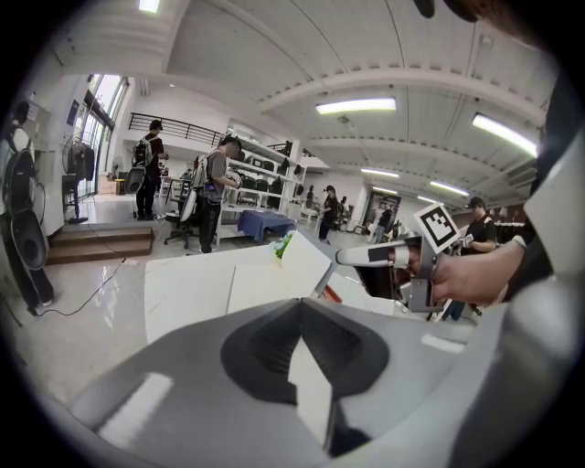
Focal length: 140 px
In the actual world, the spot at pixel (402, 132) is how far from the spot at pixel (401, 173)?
2.41 m
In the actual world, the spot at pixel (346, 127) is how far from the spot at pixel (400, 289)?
3.60 m
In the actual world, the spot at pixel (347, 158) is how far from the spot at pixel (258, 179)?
3.49 m
